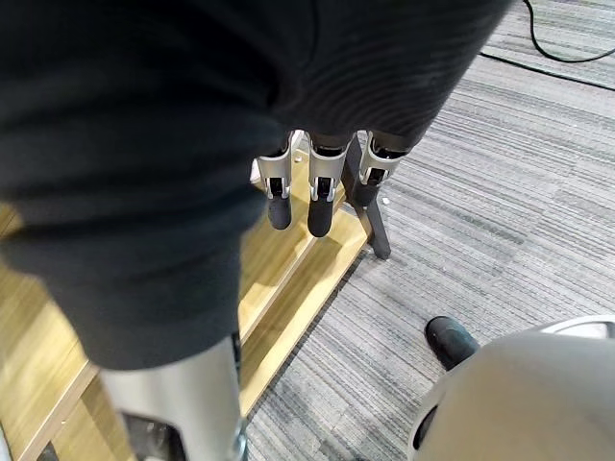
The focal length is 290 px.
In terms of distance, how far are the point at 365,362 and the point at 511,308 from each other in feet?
0.871

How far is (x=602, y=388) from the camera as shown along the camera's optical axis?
10.0 centimetres

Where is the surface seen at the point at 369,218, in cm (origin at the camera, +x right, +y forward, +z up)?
(10.2, 42.9, 3.7)

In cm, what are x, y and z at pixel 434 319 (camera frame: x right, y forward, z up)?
(24.0, 52.0, -13.6)

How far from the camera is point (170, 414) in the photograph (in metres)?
0.062

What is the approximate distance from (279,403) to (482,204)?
1.816 feet

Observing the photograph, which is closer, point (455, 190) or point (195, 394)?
point (195, 394)

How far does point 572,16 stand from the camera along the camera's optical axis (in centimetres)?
59.5

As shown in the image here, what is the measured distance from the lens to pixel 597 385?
0.335 ft

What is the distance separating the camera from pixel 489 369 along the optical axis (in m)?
0.140

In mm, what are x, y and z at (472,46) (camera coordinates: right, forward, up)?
(30, 51, 35)

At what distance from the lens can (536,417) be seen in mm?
108

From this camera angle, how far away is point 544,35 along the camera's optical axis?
0.607m

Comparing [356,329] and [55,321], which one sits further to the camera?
[356,329]

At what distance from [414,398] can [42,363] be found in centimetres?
51.3

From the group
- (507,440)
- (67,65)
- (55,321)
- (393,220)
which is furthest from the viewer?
(393,220)

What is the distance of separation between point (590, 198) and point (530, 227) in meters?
0.105

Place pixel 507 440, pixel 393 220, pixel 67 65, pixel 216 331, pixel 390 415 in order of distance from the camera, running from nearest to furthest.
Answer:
1. pixel 67 65
2. pixel 216 331
3. pixel 507 440
4. pixel 390 415
5. pixel 393 220

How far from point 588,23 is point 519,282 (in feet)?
1.899

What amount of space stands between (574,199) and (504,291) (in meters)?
0.204

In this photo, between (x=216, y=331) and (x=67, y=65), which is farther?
(x=216, y=331)

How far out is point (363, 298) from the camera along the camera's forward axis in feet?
1.906

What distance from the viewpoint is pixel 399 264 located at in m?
0.576
